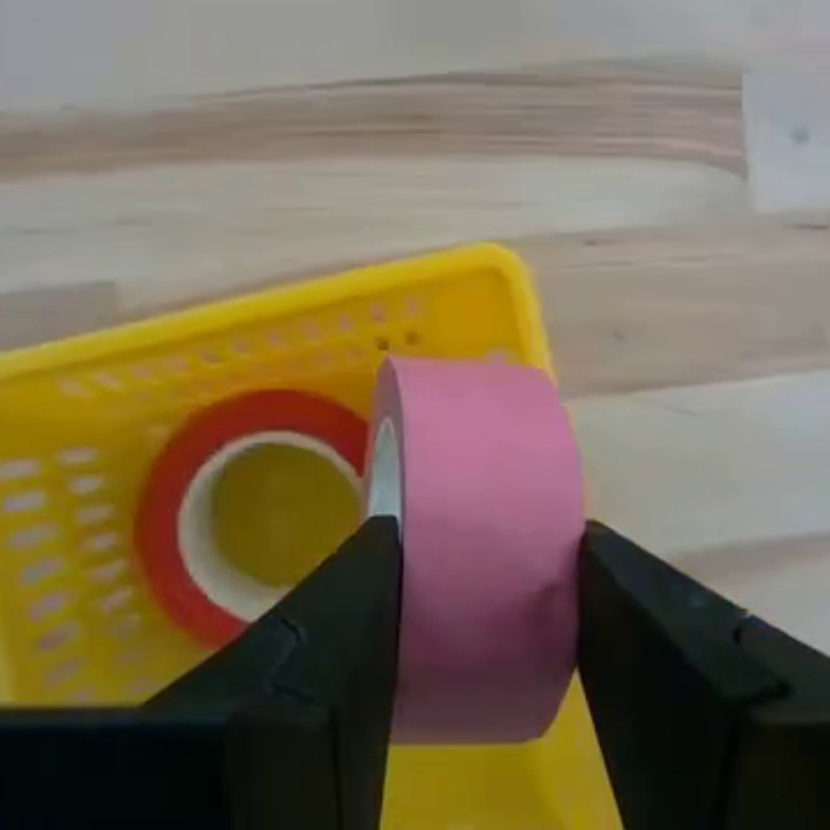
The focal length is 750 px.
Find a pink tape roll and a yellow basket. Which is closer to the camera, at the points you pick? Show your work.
Pink tape roll: at (473, 457), depth ~ 10.1 cm
Yellow basket: at (54, 416), depth ~ 15.9 cm
Comparison: 10.1 < 15.9
Answer: pink tape roll
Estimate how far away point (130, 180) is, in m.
0.19
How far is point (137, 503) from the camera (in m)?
0.18
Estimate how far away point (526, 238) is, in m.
0.20
